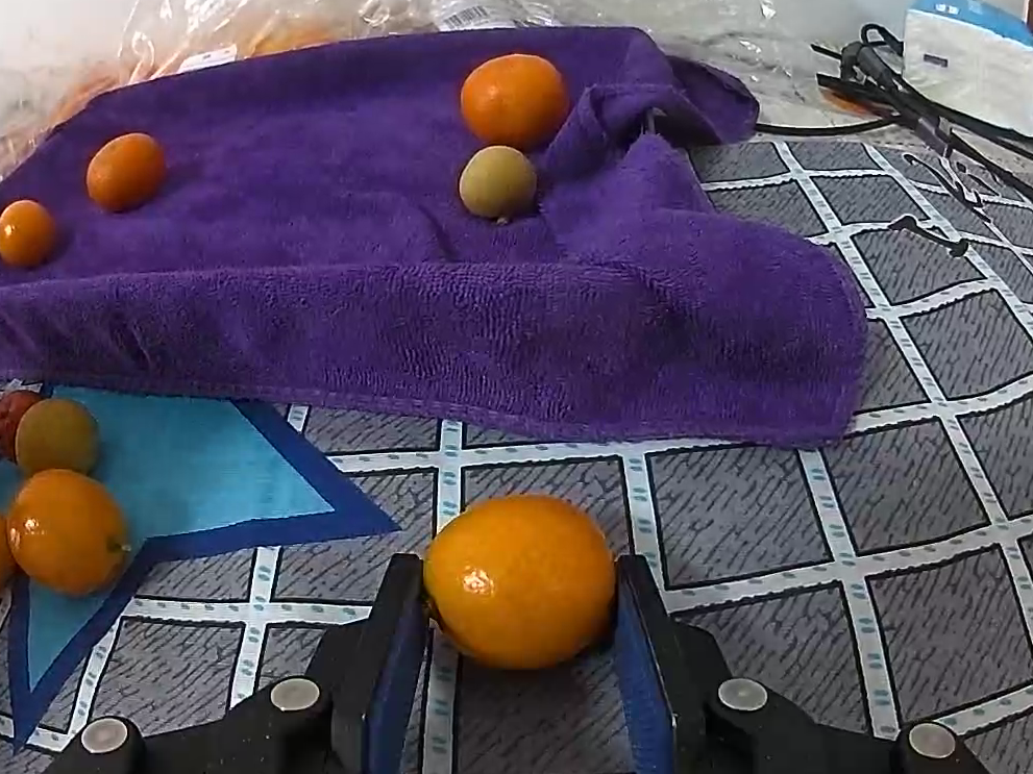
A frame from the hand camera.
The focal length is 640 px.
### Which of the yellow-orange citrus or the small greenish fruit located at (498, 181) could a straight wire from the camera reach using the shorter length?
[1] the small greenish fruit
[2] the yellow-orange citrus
2

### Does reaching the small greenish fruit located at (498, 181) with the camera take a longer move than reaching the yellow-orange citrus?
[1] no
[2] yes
2

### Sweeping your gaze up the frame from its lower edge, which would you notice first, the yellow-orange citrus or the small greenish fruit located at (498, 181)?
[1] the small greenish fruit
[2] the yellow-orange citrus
2

